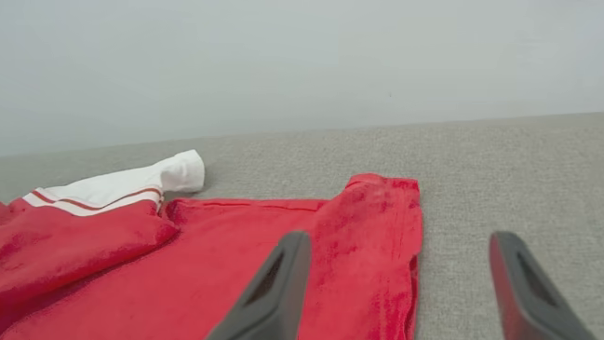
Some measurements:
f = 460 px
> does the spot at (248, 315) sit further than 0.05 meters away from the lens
Yes.
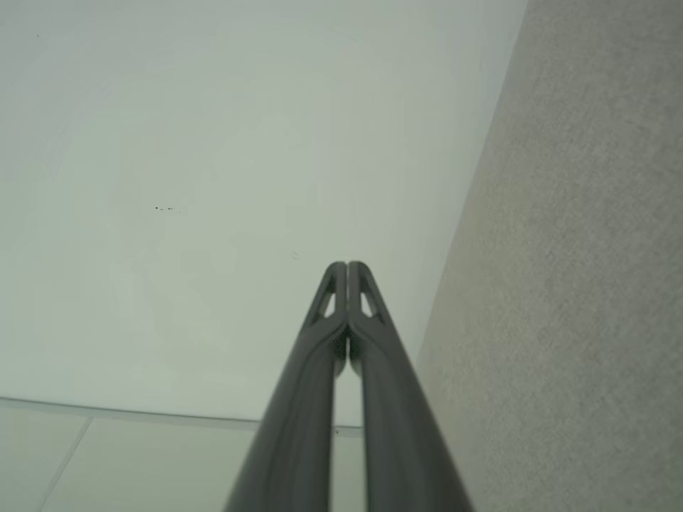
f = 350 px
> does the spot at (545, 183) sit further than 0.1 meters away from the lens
Yes.
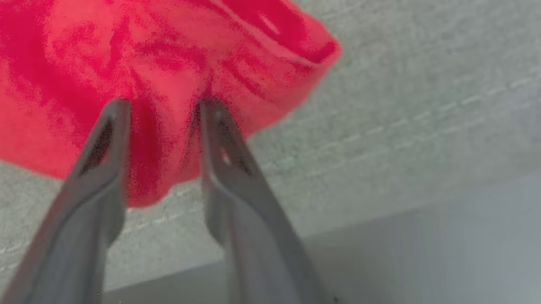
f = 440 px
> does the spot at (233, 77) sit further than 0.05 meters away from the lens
Yes.
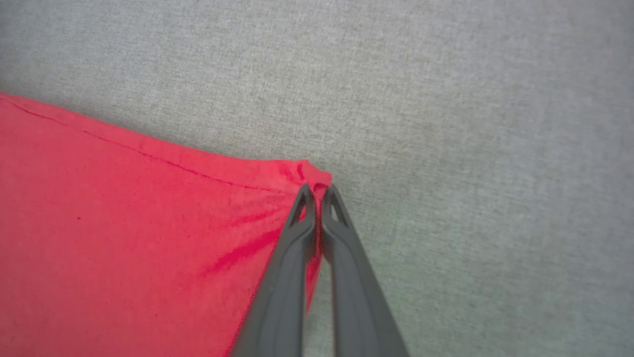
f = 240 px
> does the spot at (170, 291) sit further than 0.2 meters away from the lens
No.
